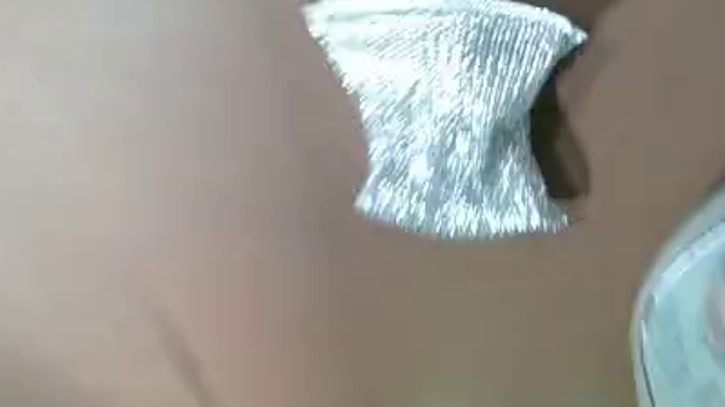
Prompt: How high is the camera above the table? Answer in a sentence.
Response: It's 21.1 cm up.

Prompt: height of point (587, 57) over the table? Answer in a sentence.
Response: It's 0.0 cm up.

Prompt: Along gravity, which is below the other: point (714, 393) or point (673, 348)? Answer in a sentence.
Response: Point (673, 348) is lower.

